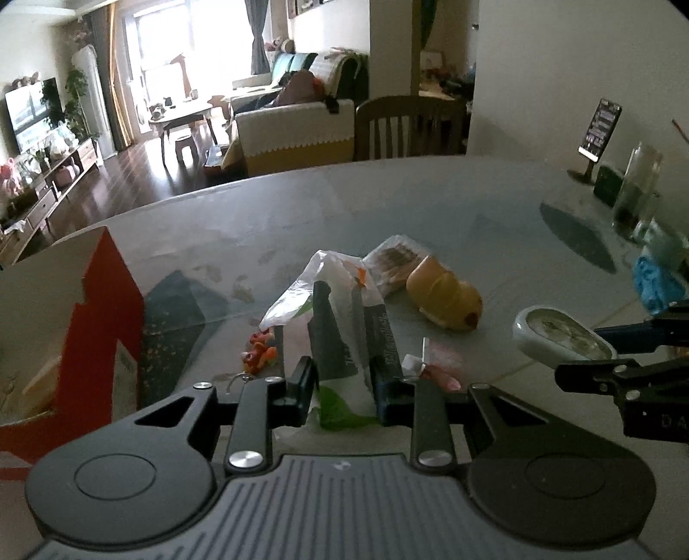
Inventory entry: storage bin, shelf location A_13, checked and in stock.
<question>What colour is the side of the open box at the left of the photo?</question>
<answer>Red</answer>
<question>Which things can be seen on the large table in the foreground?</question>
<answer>An open box, a plastic bag, a bread-like item, a small orange figure, a phone on a stand and a clear container</answer>
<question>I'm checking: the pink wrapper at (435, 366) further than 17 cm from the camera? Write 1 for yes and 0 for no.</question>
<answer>1</answer>
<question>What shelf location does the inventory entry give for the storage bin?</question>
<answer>The storage bin's shelf location is A_13.</answer>
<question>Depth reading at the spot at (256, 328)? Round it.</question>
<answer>29 cm</answer>
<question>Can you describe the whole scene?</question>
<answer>A gripper is reaching over a covered table in a home, with a plastic bag between its jaws and several other items around it. Behind the table are a wooden chair and a living area with a sofa, a smaller table and a television. Bright light comes in through large glass doors or windows at the back.</answer>
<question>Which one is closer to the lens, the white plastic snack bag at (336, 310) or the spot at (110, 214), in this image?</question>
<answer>The white plastic snack bag at (336, 310)</answer>
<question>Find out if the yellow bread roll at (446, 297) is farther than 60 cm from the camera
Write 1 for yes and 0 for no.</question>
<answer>0</answer>
